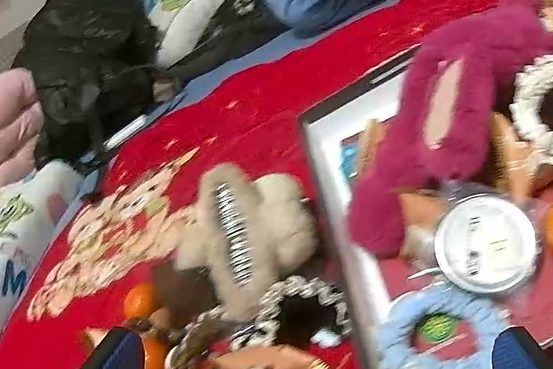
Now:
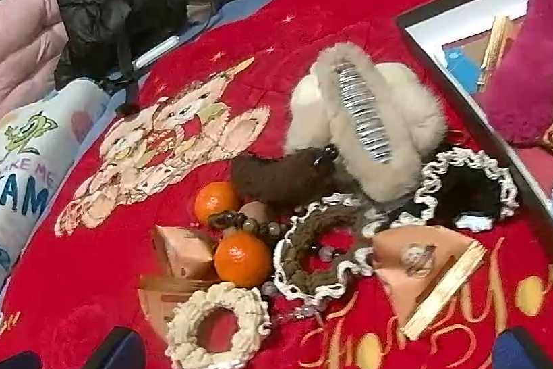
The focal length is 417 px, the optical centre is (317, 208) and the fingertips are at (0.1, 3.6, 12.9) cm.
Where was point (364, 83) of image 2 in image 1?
[238, 204]
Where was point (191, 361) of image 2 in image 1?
out of view
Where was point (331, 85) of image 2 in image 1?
[209, 207]
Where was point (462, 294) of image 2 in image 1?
out of view
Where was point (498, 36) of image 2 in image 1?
[367, 140]
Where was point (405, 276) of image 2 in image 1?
out of view
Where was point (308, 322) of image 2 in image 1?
out of view
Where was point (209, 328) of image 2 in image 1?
out of view
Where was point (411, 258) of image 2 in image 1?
out of view
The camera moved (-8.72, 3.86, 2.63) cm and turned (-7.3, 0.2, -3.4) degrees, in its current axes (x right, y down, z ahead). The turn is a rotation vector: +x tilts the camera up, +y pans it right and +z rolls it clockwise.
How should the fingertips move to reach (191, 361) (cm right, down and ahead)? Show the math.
Match in image 1: out of view, so can't triangulate
Depth ≈ 23.5 cm
Right of the camera ≈ -7.8 cm
Down from the camera ≈ 9.4 cm
Offset = (right, down, depth) − fingertips = (-7.8, 9.4, 23.5) − (0.1, 3.6, 12.9) = (-7.9, 5.8, 10.6) cm
Would the fingertips close on that exact spot? no
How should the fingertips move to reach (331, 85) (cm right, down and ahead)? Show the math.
Match in image 1: (209, 207)
Lens distortion: small
Without the rotation = (209, 207) rotated by (7.3, -0.2, 3.4) degrees = (208, 147)
Disparity in x = 208 − 331 = -123 px
Pixels from centre = 208 − 317 = -109 px
Depth = (focal length × move right − pixels from centre × move ahead) / disparity = (417 × (-8.72) − (-109) × 2.63) / (-123) = (-3636.24 − (-286.67)) / (-123) = -3349.57 / (-123) = 27.2 cm
Right of the camera ≈ 0.9 cm
Down from the camera ≈ -8.3 cm
Offset = (right, down, depth) − fingertips = (0.9, -8.3, 27.2) − (0.1, 3.6, 12.9) = (0.8, -11.9, 14.3) cm
Would the fingertips close on that exact spot? no
